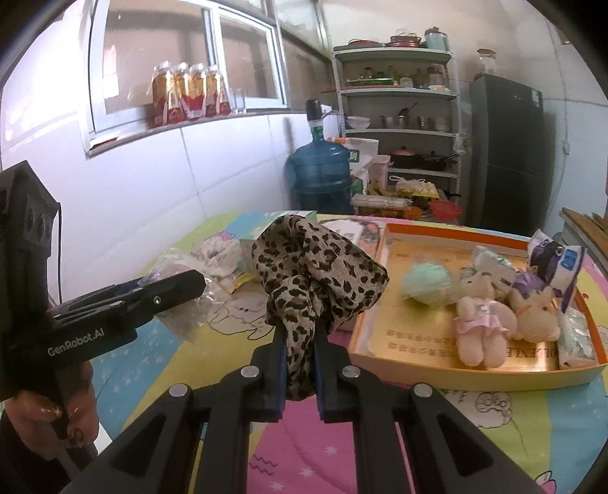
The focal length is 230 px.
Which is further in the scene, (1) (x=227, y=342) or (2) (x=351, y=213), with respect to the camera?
(2) (x=351, y=213)

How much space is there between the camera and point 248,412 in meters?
0.064

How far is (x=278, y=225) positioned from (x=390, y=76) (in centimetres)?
226.1

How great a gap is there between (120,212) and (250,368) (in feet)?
1.540

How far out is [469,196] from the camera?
65.97 inches

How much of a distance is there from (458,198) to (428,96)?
3.179 ft

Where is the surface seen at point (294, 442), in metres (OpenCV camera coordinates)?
(-0.005, 0.130, 0.135)

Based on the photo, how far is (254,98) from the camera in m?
0.816

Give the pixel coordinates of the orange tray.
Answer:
(387, 237)

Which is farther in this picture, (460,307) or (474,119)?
(474,119)

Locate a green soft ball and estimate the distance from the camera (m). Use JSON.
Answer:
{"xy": [428, 283], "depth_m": 0.196}

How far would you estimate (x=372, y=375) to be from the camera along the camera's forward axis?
0.245 feet

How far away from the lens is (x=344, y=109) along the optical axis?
164.3cm

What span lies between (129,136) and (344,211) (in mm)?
901

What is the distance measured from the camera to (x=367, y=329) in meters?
0.199

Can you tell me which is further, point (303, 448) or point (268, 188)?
point (268, 188)

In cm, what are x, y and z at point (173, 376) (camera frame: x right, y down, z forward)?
(-13.1, 11.3, 19.2)

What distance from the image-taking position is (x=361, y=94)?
1560 millimetres

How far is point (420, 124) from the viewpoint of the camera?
5.176 ft

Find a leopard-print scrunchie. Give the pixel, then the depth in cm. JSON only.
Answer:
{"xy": [315, 266], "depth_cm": 11.6}
